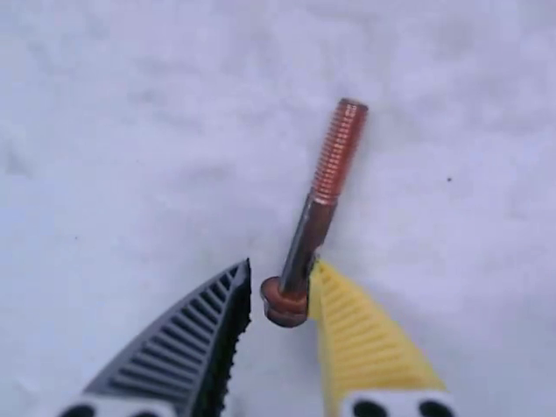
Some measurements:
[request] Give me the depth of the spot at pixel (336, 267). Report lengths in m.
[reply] 0.136
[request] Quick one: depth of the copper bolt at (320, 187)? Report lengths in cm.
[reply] 12.3
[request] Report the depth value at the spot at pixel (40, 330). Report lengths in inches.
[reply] 7.5
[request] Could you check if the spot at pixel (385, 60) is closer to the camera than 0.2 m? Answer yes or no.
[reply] Yes.
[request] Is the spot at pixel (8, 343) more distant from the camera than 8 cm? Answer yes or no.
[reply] Yes.
